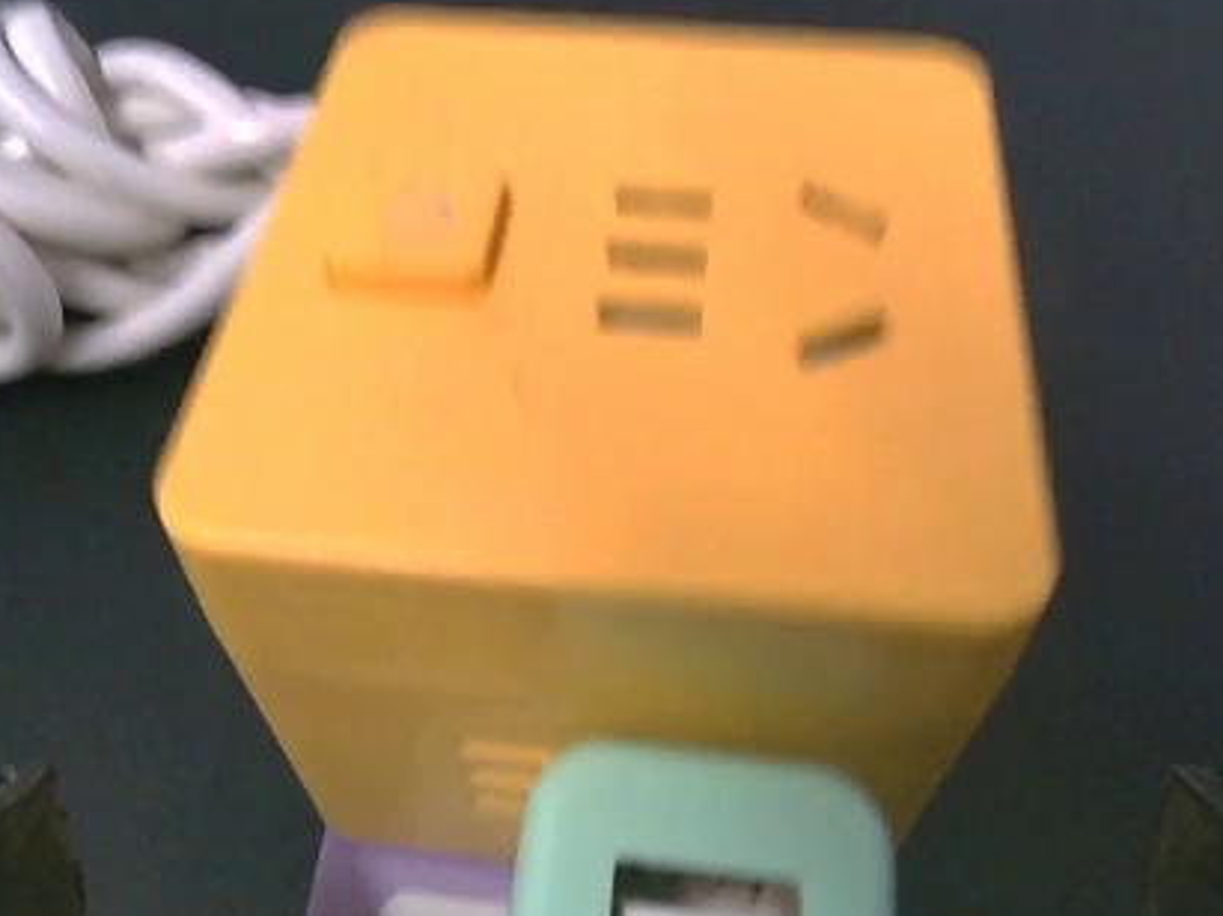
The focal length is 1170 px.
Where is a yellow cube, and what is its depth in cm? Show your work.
Position in the image: (611, 414)
Edges: (177, 434), (1039, 434)
Size in the image = 1039 - 177 = 862 px
True size ≈ 5.7 cm
Distance from the camera = focal length * true size / size in the image = 1170 * 5.7 / 862 = 7.7 cm
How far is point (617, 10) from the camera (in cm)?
25.6
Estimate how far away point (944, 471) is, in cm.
7.5
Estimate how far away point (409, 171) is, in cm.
9.2
